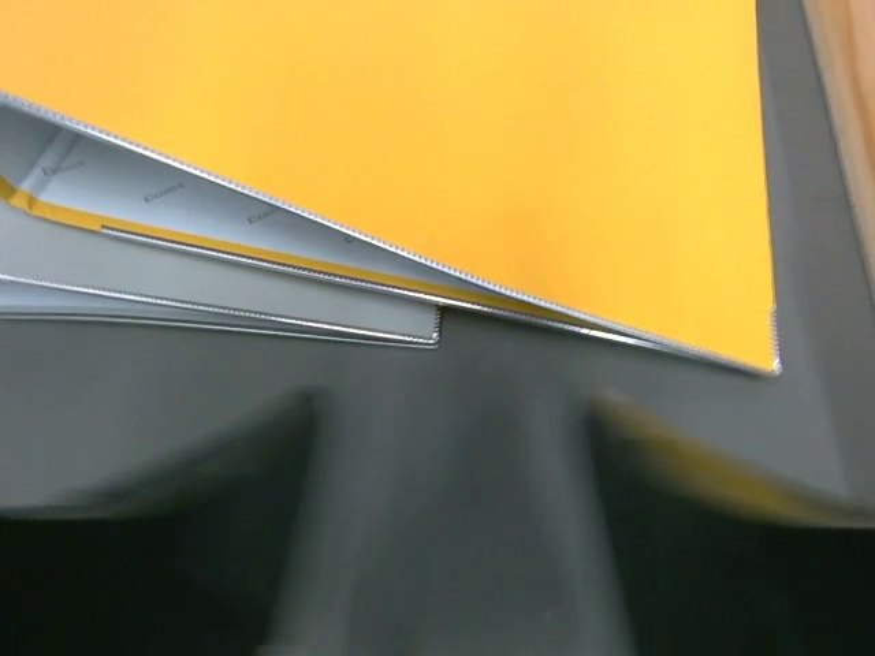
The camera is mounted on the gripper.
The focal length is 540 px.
1. fingertips to the binder @ (x=409, y=122), forward component along the gripper's axis only, in inches?
~4 inches
2. hmm, the binder @ (x=409, y=122)... left of my hand or right?
left
